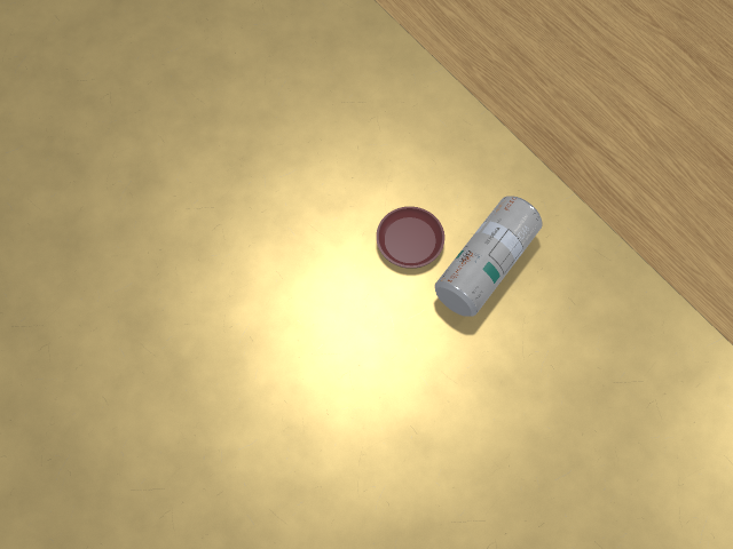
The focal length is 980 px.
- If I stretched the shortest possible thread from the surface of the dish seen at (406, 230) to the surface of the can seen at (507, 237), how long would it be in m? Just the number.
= 0.022
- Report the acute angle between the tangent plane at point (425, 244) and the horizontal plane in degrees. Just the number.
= 0
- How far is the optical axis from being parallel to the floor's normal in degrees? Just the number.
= 24
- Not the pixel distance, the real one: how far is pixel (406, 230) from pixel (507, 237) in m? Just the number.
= 0.119
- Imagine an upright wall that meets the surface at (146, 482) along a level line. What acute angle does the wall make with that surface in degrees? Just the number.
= 90
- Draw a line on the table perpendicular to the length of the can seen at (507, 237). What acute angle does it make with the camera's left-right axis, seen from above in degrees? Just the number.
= 36
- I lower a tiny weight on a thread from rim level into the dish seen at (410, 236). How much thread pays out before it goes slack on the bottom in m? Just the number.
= 0.009
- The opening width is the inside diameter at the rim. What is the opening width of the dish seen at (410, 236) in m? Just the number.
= 0.070
